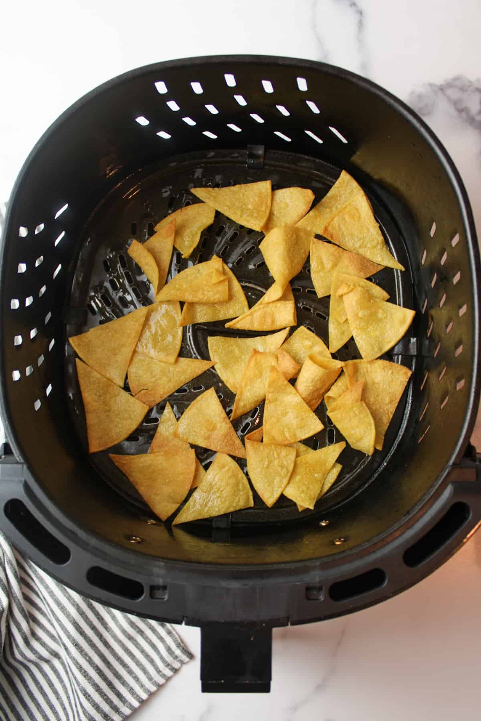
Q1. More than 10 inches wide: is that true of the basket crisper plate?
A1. no

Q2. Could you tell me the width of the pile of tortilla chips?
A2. 8.1 inches

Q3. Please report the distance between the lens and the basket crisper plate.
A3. 21.9 inches

